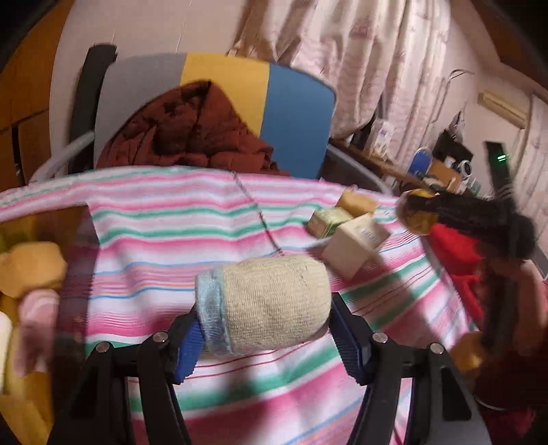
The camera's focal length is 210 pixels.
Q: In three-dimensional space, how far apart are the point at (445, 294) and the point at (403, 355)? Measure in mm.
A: 332 mm
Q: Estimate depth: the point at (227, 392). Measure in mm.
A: 118 mm
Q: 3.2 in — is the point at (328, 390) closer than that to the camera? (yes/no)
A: no
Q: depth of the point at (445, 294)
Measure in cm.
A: 26.5 cm
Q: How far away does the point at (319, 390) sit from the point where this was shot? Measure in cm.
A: 13.2 cm
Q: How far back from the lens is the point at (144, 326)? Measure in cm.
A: 13.8 cm
